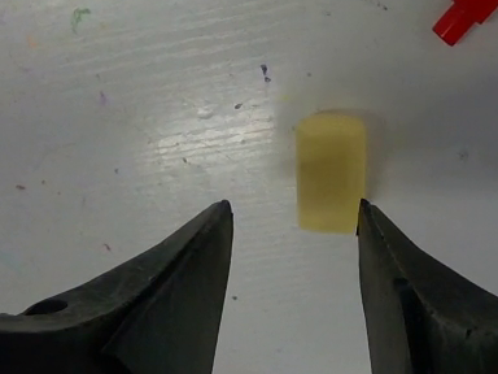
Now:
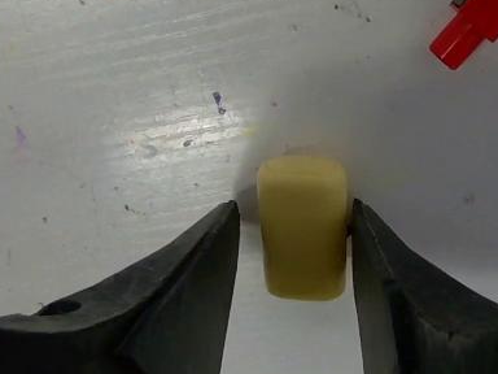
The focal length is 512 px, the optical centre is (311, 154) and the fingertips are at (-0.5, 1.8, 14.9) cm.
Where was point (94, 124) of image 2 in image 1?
[163, 89]
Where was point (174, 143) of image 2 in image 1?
[227, 106]
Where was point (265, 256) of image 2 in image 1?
[298, 198]
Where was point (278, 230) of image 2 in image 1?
[308, 178]
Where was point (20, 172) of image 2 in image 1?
[99, 129]
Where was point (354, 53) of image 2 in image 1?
[374, 34]
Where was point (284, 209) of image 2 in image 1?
[313, 161]
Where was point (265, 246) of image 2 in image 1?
[298, 189]
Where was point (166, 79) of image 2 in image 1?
[224, 54]
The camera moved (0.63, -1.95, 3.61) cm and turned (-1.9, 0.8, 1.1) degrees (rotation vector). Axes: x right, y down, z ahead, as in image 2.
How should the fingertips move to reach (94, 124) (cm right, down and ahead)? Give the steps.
Same point in image 1: (163, 89)
Lens distortion: small
With the camera's turn undone = (163, 89) rotated by (1.9, -0.8, -1.1) degrees = (153, 74)
Parallax in x = 153 - 94 = 59 px
Pixels from centre = 153 - 311 = -158 px
Depth = (focal length * move right - pixels from centre * move ahead) / parallax = (512 * 0.63 - (-158) * 3.61) / 59 = (322.56 - (-570.38)) / 59 = 892.94 / 59 = 15.1 cm
Right of the camera = (x - centre x) * depth / focal length = (94 - 311) * 15.1 / 512 = -6.4 cm
Down from the camera = (y - centre y) * depth / focal length = (124 - 154) * 15.1 / 512 = -0.9 cm
From the fingertips = (right, down, depth) - fingertips = (-6.4, -0.9, 15.1) - (-0.5, 1.8, 14.9) = (-5.9, -2.7, 0.2) cm
Between the fingers? no
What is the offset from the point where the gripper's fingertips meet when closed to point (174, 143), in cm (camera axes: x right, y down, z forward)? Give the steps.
Same point in image 1: (227, 106)
Lens distortion: small
With the camera's turn undone = (227, 106) rotated by (1.9, -0.8, -1.1) degrees = (218, 90)
Parallax in y = 90 - 143 = -53 px
Pixels from centre = 90 - 154 = -64 px
Depth = (focal length * move down - pixels from centre * move ahead) / parallax = (512 * (-1.95) - (-64) * 3.61) / (-53) = (-998.4 - (-231.04)) / (-53) = -767.36 / (-53) = 14.5 cm
Right of the camera = (x - centre x) * depth / focal length = (174 - 311) * 14.5 / 512 = -3.9 cm
Down from the camera = (y - centre y) * depth / focal length = (143 - 154) * 14.5 / 512 = -0.3 cm
From the fingertips = (right, down, depth) - fingertips = (-3.9, -0.3, 14.5) - (-0.5, 1.8, 14.9) = (-3.4, -2.1, -0.4) cm
Between the fingers? maybe
